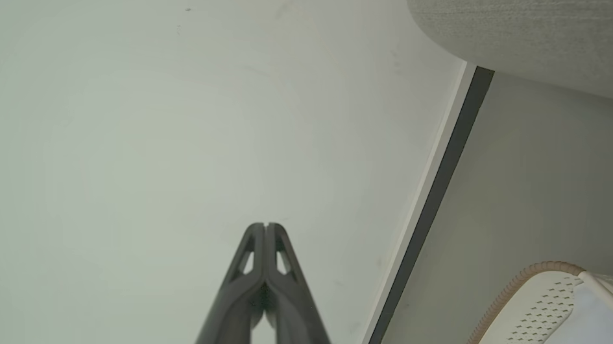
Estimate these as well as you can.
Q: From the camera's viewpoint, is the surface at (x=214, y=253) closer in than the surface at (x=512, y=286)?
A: no
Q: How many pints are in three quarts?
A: There are six pints in three quarts.
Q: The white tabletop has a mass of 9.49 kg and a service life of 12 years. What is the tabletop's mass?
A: The tabletop's mass is 9.49 kg.
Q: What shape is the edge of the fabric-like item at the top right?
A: Its edge is rounded.
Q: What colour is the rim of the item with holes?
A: The rim is brown.
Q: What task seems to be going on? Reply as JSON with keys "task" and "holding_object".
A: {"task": "unclear; the gripper is over a mostly bare surface", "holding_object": false}
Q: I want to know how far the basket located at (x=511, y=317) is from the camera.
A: 43.2 cm
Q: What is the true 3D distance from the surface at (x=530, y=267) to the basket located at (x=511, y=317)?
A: 9.6 cm
